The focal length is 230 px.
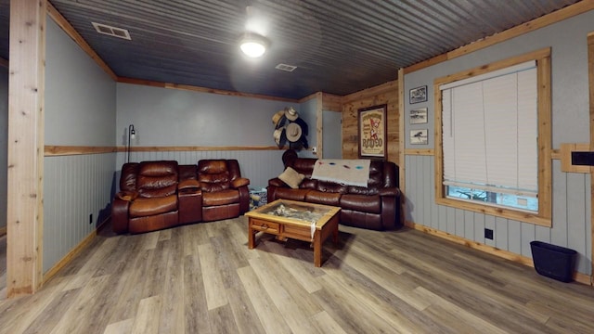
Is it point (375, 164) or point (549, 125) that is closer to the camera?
point (549, 125)

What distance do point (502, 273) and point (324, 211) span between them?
1895 mm

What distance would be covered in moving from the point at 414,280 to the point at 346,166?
100 inches

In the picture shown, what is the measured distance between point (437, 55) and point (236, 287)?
3839 mm

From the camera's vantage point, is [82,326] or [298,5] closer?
[82,326]

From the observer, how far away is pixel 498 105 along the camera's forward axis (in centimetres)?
267

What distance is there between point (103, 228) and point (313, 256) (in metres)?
3.24

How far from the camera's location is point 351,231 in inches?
134

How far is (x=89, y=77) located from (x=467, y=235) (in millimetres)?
5355

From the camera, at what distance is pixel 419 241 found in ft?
9.95

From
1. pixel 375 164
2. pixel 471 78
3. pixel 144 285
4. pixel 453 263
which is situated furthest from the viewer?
pixel 375 164

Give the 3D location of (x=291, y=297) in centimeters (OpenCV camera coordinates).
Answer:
(-4, 108, 187)

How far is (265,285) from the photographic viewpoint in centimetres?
204

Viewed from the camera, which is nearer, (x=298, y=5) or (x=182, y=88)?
(x=298, y=5)

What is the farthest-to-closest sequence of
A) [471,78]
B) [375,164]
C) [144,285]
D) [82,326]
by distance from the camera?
[375,164] → [471,78] → [144,285] → [82,326]

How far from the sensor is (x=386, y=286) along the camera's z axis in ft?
6.61

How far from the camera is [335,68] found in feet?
12.2

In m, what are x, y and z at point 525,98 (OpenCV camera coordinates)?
(2.50, -0.74, 2.47)

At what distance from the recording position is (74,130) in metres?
2.62

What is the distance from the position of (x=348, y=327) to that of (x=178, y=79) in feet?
15.2

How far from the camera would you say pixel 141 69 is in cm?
372

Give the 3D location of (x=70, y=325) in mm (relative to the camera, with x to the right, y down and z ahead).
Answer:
(-1554, 1083, 1549)

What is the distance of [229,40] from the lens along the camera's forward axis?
2746 mm
